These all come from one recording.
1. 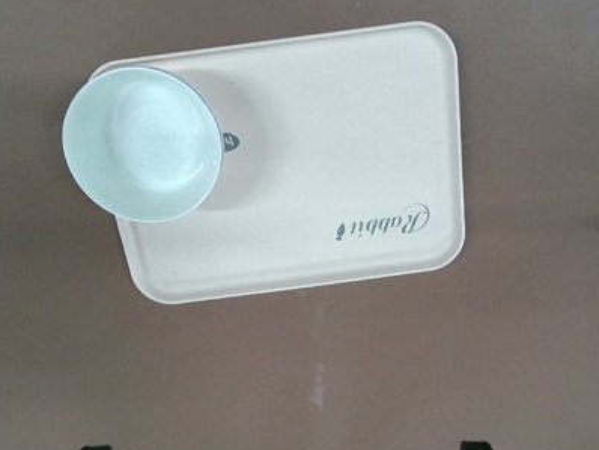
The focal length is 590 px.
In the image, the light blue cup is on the left.
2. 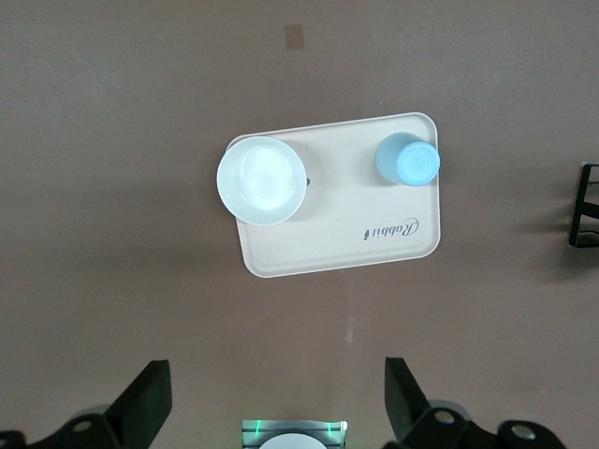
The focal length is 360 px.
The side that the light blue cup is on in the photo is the right.
